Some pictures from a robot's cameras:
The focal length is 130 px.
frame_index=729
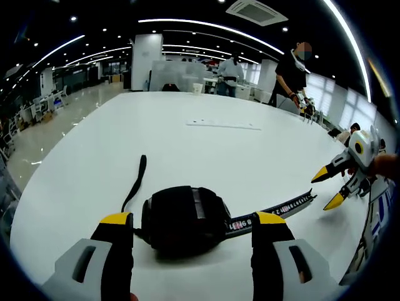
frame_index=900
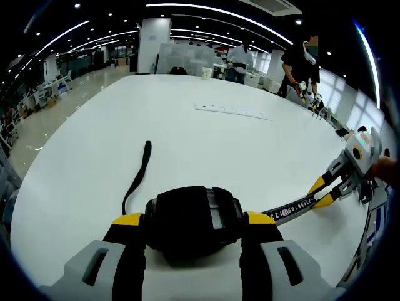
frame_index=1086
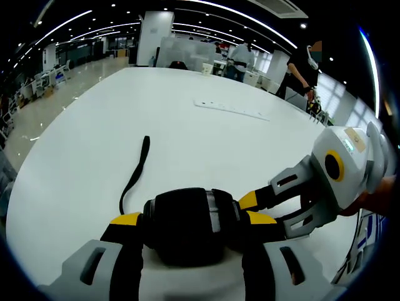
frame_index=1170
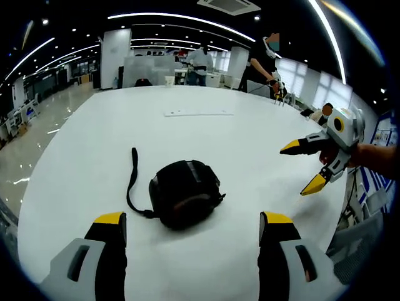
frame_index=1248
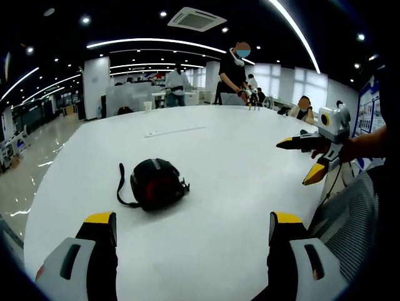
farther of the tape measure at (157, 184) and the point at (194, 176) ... The point at (194, 176).
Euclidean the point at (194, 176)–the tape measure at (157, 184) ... 5.6 inches.
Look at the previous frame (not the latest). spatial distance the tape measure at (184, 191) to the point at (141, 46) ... 266.3 inches.
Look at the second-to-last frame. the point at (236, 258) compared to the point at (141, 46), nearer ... The point at (236, 258).
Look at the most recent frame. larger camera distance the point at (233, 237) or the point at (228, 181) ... The point at (228, 181).
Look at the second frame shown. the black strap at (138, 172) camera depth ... 7.7 inches.
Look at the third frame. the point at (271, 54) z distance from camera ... 165.7 inches.
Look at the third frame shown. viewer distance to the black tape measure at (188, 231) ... 2.8 inches.
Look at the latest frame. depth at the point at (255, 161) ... 15.5 inches.
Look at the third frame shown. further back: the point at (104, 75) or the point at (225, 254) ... The point at (104, 75).
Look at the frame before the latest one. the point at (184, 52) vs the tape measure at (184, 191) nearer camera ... The tape measure at (184, 191).
